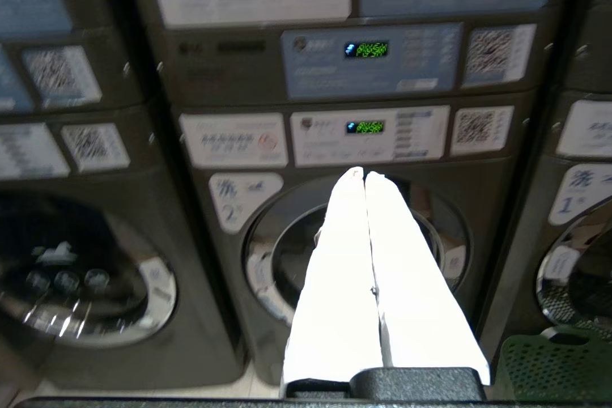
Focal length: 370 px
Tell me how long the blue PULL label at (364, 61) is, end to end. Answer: ~280 millimeters.
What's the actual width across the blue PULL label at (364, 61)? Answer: ~104 millimeters.
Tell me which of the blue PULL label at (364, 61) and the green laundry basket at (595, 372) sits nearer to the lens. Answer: The blue PULL label.
